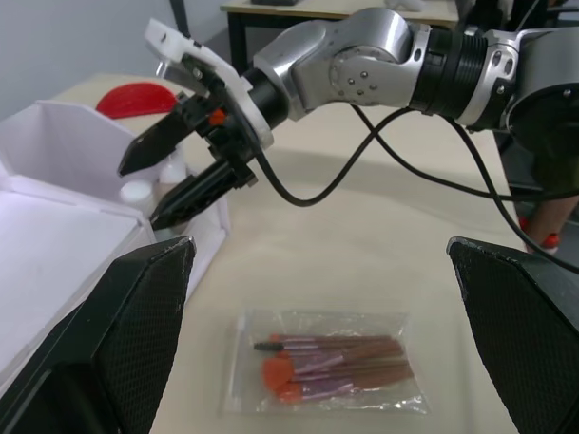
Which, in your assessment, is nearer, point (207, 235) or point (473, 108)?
point (473, 108)

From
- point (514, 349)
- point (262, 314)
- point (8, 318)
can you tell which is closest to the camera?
point (514, 349)

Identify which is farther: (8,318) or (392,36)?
(392,36)

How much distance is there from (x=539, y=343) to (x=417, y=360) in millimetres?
254

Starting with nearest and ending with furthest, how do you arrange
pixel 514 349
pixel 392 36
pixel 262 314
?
pixel 514 349, pixel 392 36, pixel 262 314

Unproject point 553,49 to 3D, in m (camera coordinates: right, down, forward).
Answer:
(0.174, -0.110, 0.243)

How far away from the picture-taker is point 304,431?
0.844 ft

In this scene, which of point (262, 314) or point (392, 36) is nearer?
point (392, 36)

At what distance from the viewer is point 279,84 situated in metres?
0.285

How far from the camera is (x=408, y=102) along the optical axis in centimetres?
27.9

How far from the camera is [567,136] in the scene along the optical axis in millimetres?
247

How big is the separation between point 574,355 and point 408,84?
241mm

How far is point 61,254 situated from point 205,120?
0.421ft

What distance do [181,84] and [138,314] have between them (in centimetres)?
22.3

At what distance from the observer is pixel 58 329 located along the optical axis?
60 mm

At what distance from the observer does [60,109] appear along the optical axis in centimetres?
35.6

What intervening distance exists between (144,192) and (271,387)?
17.7 centimetres

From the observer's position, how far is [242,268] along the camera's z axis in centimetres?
38.2

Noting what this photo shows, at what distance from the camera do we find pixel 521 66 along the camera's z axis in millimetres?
254

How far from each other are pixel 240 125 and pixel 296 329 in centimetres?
17.6

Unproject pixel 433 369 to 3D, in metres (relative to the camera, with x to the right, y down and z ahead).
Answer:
(0.112, 0.119, 0.289)

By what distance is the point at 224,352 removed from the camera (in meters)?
0.307

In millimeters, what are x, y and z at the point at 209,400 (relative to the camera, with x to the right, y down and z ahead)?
(-60, 137, 277)
